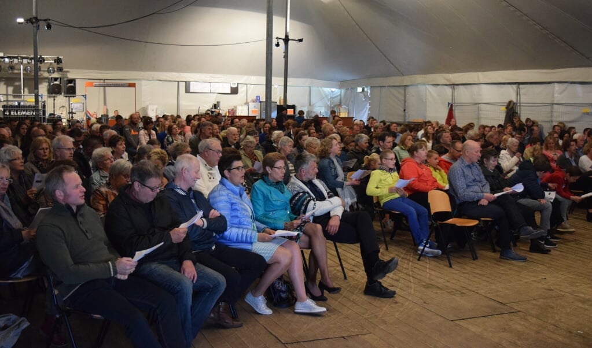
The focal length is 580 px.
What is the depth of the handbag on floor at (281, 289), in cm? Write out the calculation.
Edge pixels: (271, 283), (292, 305)
True span ≈ 22.4 cm
Span in pixels = √((292 - 271)² + (305 - 283)²) = 30 px
Distance from the camera = focal length · true span / span in pixels = 580 · 22.4 / 30 = 433.1 cm
